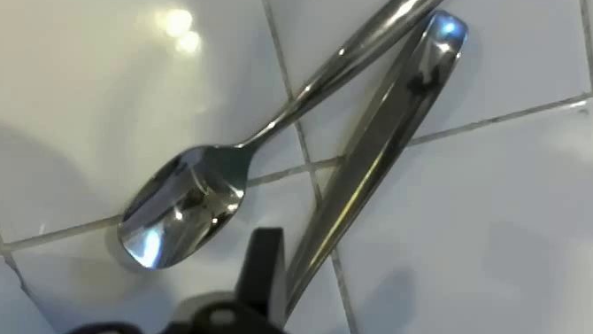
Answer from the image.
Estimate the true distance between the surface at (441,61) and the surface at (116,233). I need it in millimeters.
131 millimeters
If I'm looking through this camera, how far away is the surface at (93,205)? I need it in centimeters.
That's 24 centimeters.
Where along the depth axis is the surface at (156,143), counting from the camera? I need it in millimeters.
Somewhere near 232 millimeters.
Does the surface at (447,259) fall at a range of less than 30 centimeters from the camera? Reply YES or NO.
YES.
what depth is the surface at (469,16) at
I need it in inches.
The camera is 9 inches from the surface at (469,16).
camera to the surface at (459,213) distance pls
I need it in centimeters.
It's 25 centimeters away.
